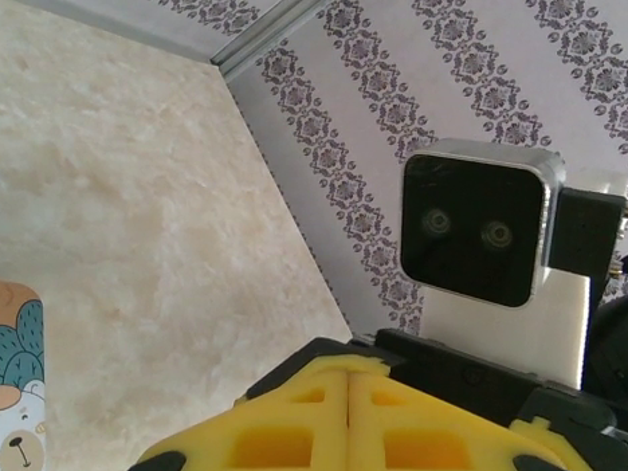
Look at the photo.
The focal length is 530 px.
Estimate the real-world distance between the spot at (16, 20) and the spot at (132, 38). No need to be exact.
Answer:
20 centimeters
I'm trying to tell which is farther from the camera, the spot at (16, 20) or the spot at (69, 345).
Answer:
the spot at (16, 20)
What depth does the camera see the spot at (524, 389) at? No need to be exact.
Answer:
14 centimeters
